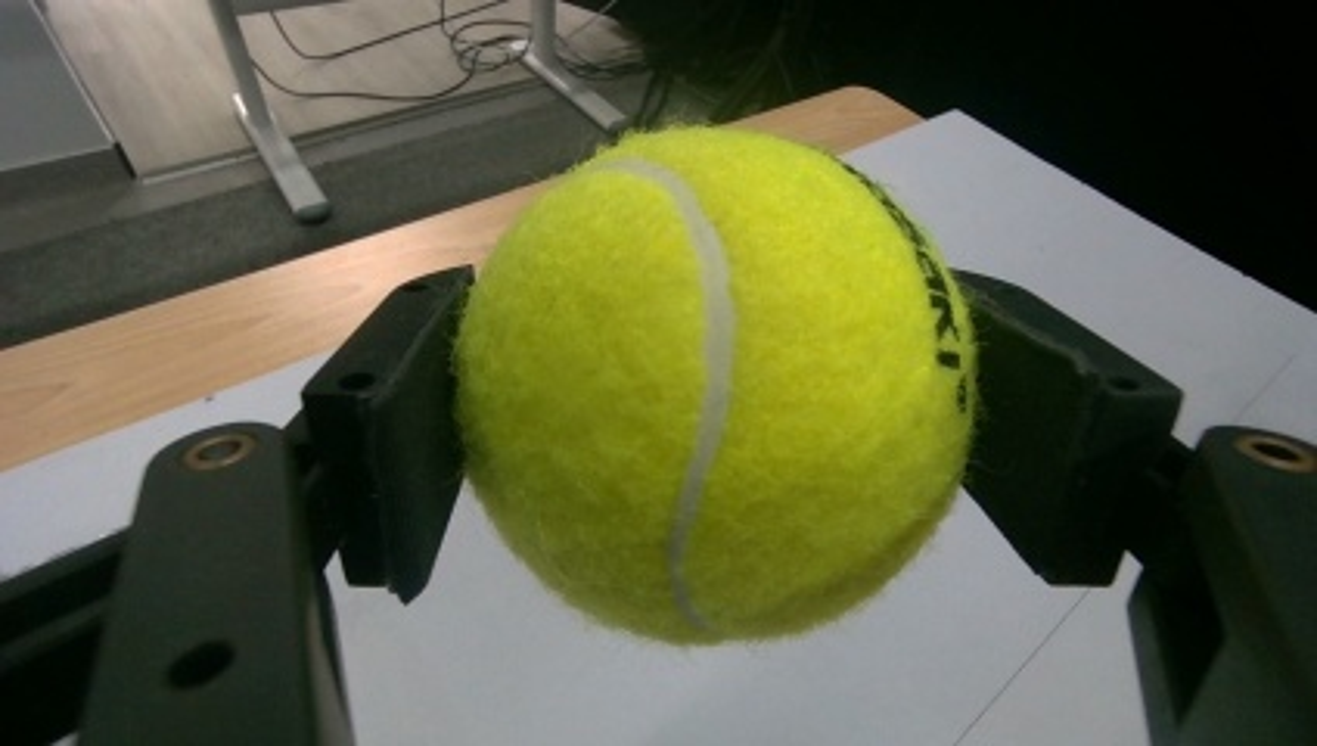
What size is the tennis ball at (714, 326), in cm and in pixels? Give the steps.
Actual span ≈ 6.7 cm
Opposite edges: (714, 128), (714, 641)
Apparent span = 641 - 128 = 513 px
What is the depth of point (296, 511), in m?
0.07
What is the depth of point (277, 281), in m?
0.39
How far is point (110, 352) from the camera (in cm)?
34.2
